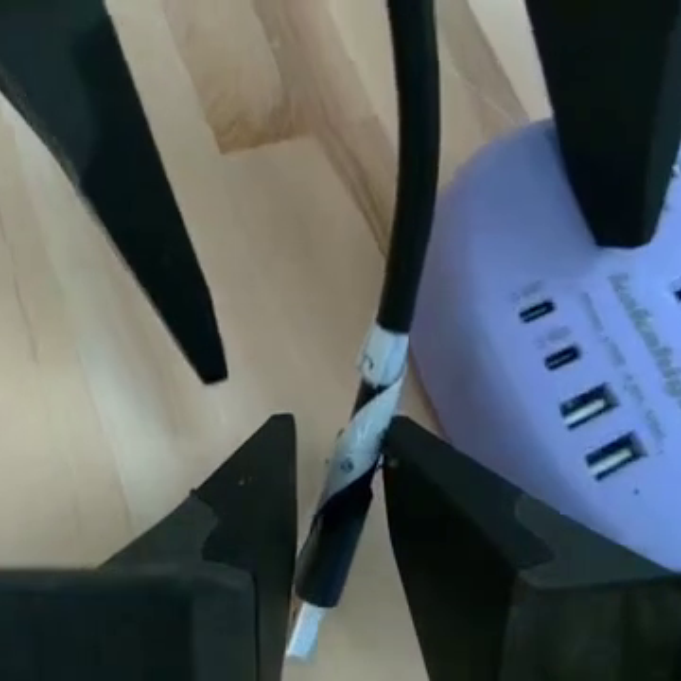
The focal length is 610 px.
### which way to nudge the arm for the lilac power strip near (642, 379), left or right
right

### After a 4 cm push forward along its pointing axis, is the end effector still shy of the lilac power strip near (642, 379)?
no

